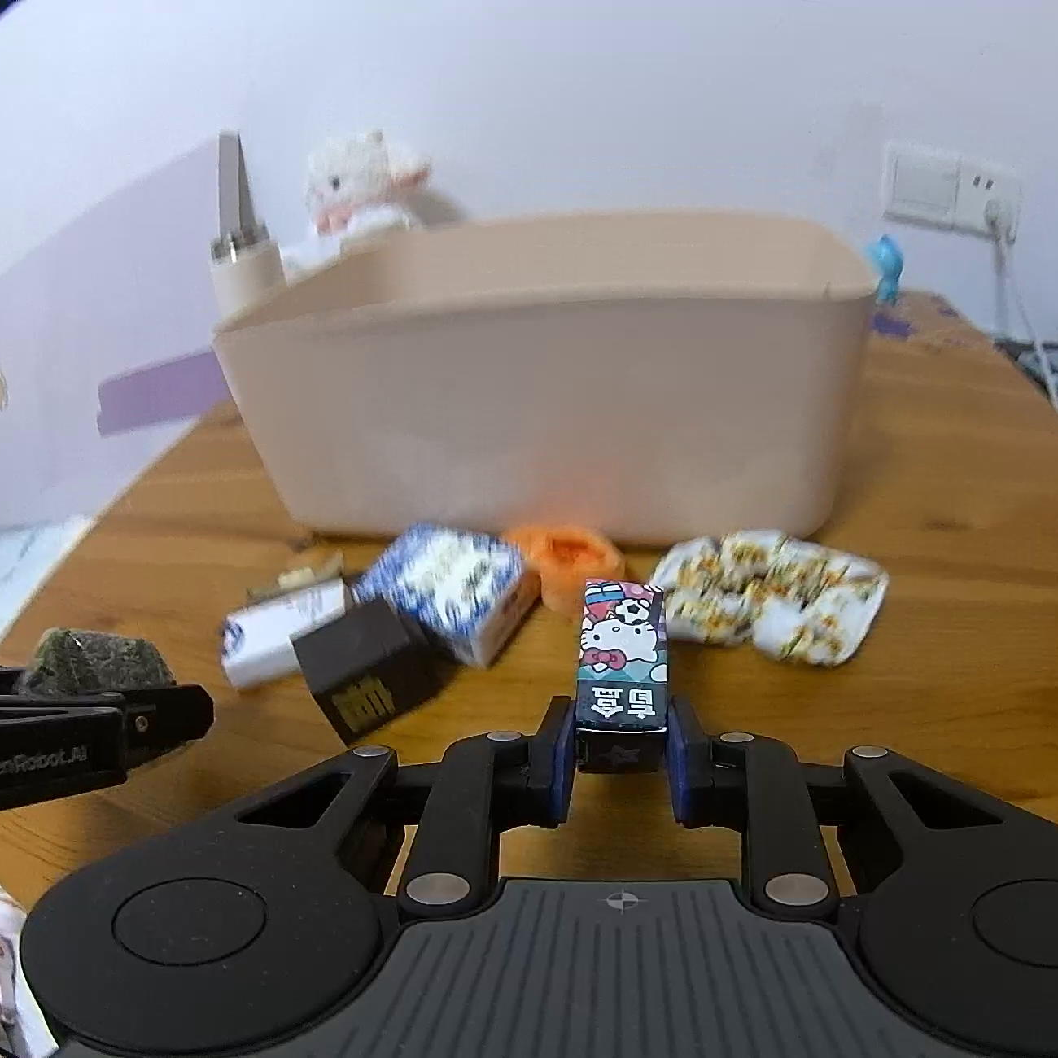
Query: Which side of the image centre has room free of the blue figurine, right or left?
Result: Left.
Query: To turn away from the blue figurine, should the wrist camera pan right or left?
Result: Left.
